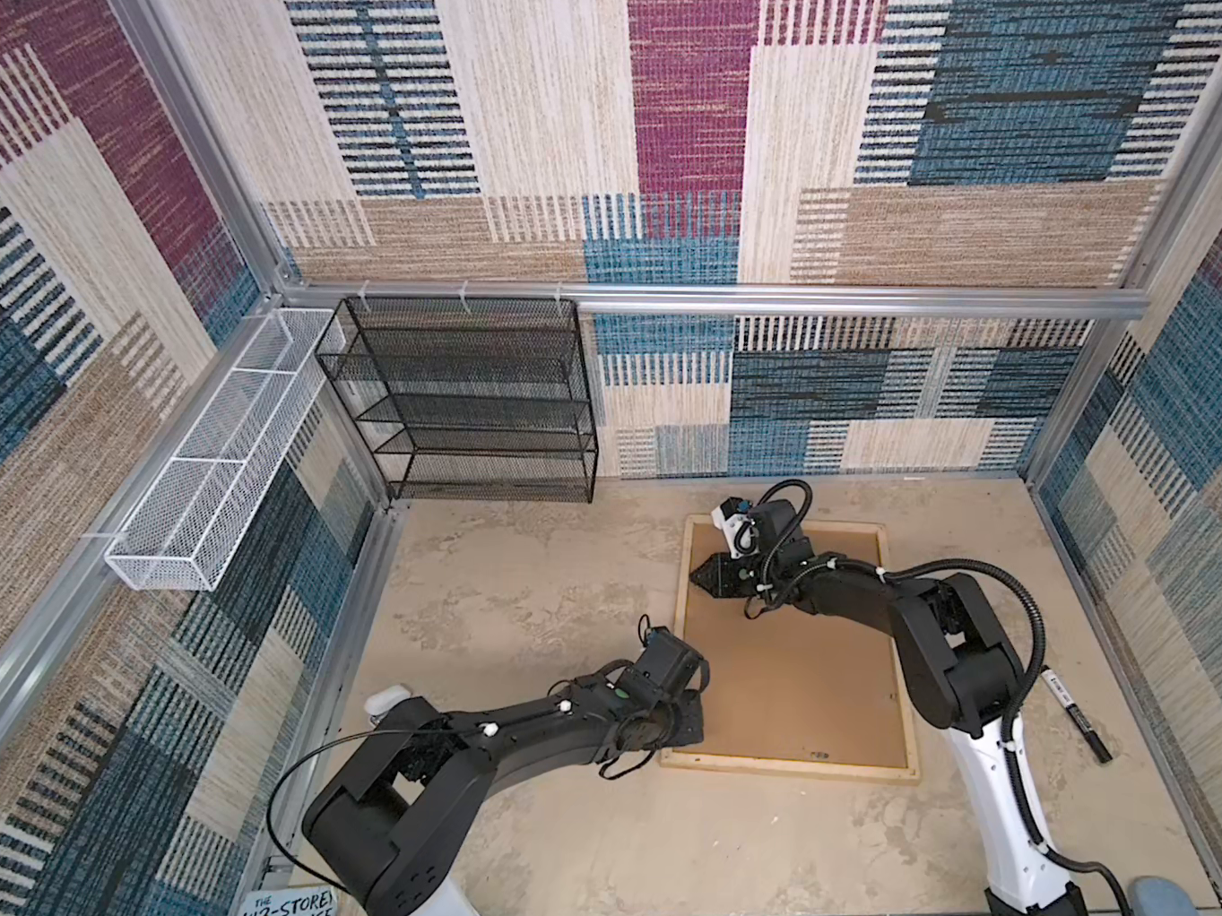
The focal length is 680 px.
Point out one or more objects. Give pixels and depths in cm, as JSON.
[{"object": "white wire mesh basket", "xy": [266, 394], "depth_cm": 87.3}, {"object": "black wire mesh shelf", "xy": [452, 398], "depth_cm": 112.4}]
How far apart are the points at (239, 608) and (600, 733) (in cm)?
55.8
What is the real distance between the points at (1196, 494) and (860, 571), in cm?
48.9
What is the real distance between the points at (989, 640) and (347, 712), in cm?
84.1
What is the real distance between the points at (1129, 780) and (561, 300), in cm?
99.5
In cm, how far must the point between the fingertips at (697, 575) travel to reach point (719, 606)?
9.5
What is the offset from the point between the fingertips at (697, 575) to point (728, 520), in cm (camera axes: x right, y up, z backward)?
4.4, 8.5, 6.5
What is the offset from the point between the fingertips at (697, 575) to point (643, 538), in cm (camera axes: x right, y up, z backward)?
-9.1, 6.1, -8.1
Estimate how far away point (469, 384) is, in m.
1.114
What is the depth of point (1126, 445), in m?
1.023
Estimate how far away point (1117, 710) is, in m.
0.952
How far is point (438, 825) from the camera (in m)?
0.451
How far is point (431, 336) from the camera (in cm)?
104.1
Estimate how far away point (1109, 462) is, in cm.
106.2
